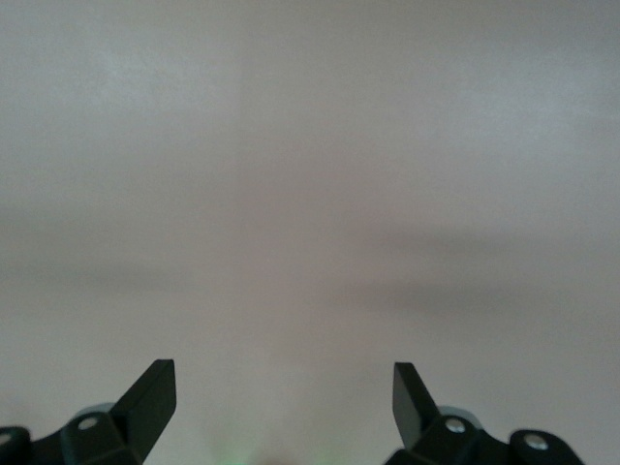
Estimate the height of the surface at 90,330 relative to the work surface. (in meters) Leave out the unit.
0.00

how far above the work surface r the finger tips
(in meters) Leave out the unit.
0.38

